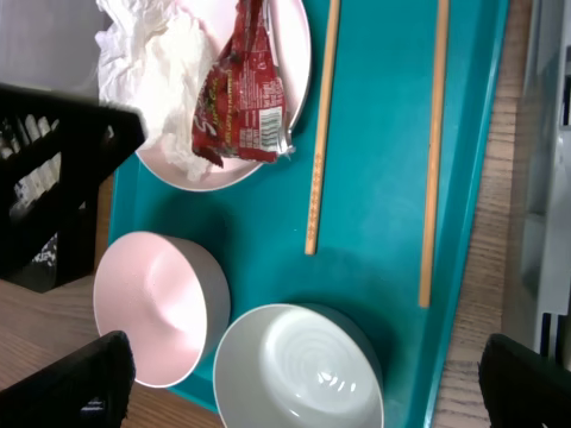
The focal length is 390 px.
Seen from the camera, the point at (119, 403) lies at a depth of 91 millimeters.
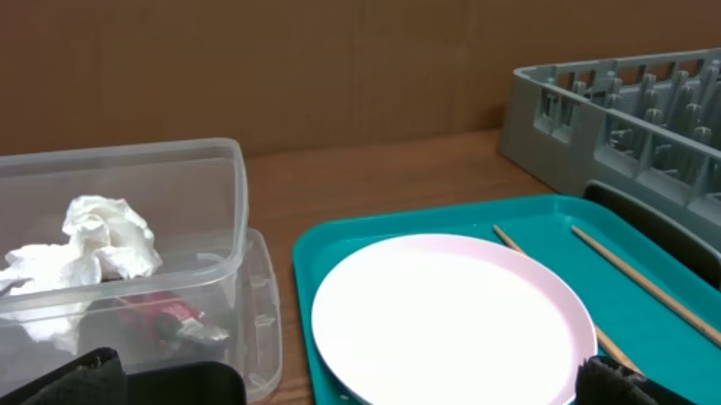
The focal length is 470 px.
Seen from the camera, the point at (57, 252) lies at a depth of 337 millimeters.
